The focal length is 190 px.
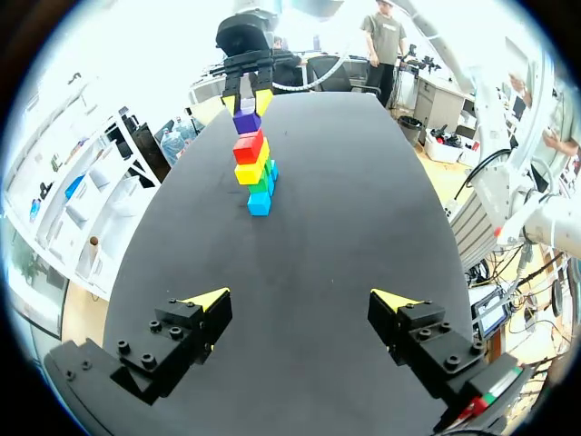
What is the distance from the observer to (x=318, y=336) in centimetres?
20.8

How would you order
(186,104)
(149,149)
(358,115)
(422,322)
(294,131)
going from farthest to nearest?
(186,104)
(149,149)
(358,115)
(294,131)
(422,322)

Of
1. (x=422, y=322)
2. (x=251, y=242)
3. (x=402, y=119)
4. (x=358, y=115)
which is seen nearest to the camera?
(x=422, y=322)

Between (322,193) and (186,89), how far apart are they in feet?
10.43

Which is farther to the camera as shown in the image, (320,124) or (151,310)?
(320,124)

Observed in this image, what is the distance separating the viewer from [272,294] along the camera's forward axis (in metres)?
0.25

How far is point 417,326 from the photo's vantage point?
0.201ft

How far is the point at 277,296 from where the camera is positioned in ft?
0.81

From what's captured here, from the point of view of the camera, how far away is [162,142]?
5.199 feet

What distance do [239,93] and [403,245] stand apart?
347mm

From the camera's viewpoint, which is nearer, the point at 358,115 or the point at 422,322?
the point at 422,322

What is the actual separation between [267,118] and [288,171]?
316mm

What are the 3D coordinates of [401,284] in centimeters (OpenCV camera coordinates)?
(14.5, 8.8, 23.2)

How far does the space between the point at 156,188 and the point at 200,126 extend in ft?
2.48

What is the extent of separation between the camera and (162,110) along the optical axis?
1.72m

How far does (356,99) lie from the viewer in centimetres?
63.7

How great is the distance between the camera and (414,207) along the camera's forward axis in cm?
30.5

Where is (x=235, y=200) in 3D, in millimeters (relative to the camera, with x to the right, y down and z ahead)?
(-124, -43, 359)

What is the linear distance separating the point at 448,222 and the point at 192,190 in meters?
0.55

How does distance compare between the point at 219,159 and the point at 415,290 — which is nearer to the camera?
the point at 415,290

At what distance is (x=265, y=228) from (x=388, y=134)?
1.394 ft

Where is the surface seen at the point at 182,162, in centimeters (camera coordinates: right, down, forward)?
(-35.2, -18.2, 48.2)

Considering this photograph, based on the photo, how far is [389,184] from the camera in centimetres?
34.3
